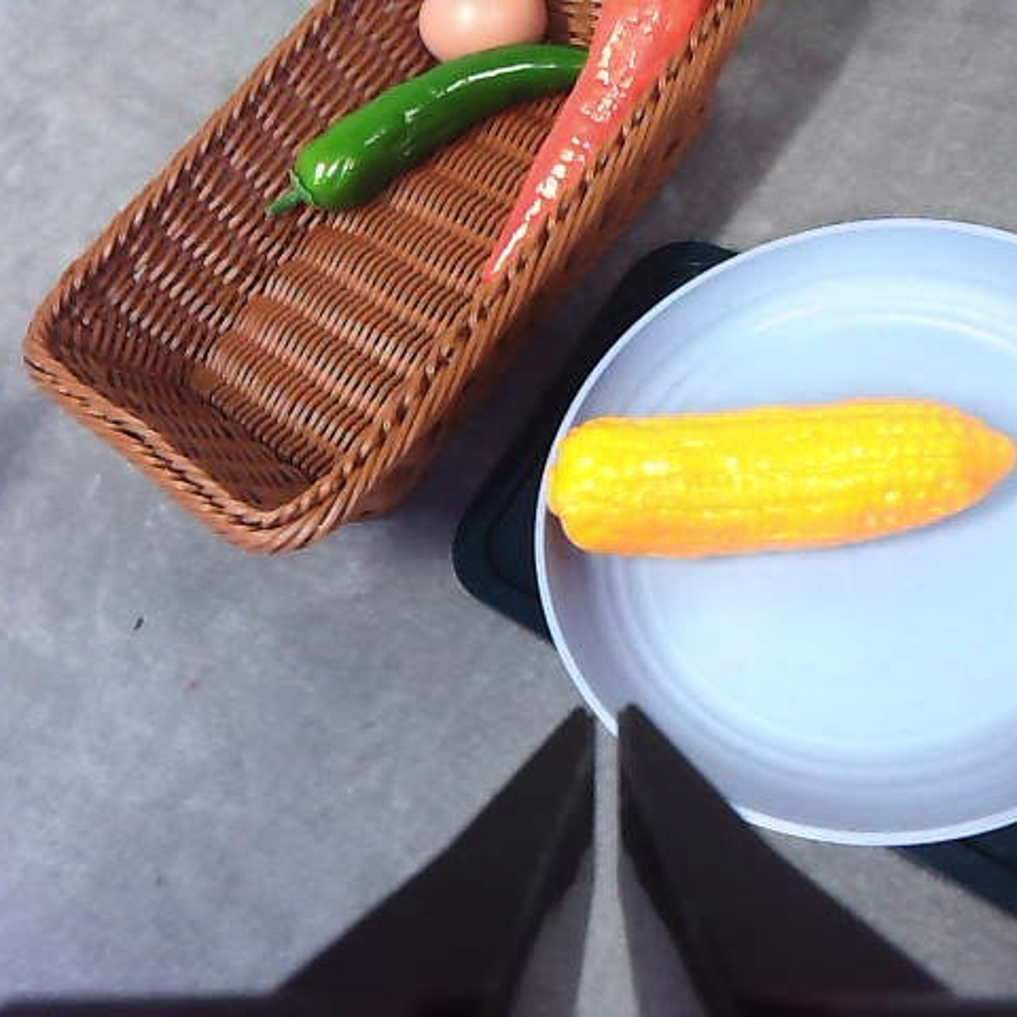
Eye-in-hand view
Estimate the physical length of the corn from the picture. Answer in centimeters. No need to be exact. Roughly 14cm
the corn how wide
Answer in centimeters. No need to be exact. Roughly 4cm
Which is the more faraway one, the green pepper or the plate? The green pepper
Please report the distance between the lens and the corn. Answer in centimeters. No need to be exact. Roughly 28cm
